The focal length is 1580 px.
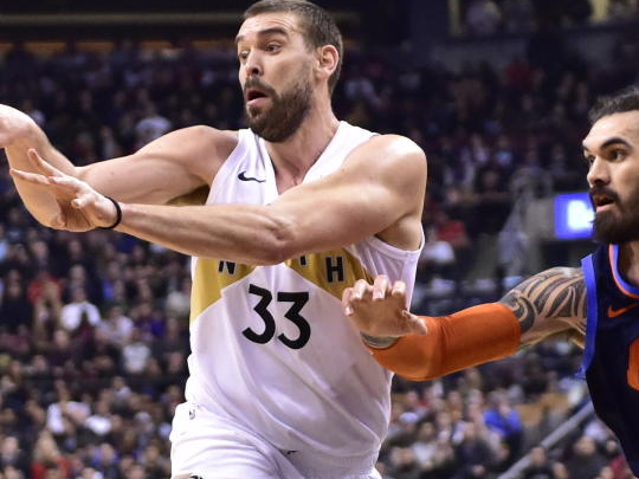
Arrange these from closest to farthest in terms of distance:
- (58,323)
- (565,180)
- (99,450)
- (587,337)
(587,337)
(99,450)
(58,323)
(565,180)

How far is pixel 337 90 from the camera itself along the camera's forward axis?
24960 millimetres

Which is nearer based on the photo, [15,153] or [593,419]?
[15,153]

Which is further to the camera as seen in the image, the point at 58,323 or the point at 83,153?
the point at 83,153

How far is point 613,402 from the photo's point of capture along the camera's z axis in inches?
194

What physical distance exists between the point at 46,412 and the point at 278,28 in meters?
11.3

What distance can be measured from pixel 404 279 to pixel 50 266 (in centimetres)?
1448

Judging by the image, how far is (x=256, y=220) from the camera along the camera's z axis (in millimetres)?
4794

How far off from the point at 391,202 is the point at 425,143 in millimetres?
18574

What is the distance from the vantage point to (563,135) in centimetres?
2324

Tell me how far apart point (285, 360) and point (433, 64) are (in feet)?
69.0

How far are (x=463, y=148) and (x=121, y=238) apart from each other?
5476 mm

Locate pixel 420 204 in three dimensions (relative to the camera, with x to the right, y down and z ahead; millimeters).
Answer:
(346, -121, 5419)

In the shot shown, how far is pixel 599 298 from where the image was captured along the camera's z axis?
4.94 metres

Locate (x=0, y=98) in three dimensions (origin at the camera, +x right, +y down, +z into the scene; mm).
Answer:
(-4937, -2179, 24526)

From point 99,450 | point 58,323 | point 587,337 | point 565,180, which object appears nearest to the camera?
point 587,337

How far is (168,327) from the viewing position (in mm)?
17948

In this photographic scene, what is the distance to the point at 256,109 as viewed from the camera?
5393mm

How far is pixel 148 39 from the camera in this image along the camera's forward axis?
29.6 meters

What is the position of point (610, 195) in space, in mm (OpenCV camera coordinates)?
(885, -133, 4839)

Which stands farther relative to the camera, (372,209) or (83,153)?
(83,153)

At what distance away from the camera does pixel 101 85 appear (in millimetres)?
24704

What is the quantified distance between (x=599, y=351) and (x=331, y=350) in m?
0.88
